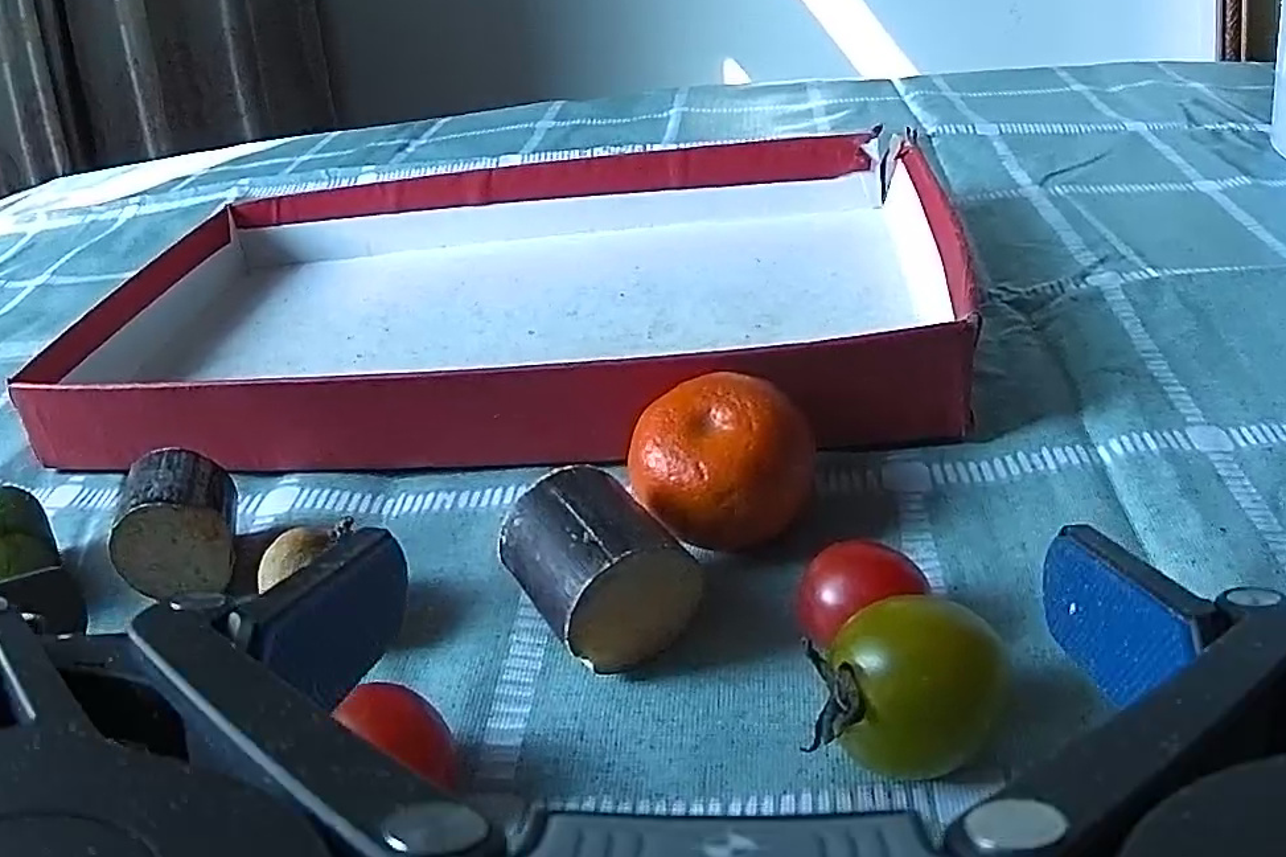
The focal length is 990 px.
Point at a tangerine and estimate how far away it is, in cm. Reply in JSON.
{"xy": [719, 455], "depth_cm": 22.5}
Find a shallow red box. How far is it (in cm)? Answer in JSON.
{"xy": [498, 311], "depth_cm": 37.2}
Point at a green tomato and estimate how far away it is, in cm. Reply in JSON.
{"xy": [917, 676], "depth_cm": 15.9}
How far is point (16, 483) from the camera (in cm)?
28.0
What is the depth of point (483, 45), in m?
1.302
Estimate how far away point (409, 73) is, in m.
1.347
